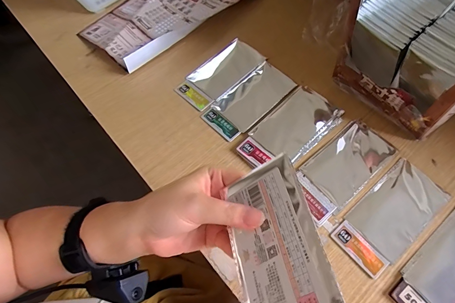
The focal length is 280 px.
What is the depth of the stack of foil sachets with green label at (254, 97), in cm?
42.5
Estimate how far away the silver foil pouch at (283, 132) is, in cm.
39.4
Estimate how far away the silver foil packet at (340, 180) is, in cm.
36.7
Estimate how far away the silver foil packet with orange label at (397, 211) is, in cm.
34.0
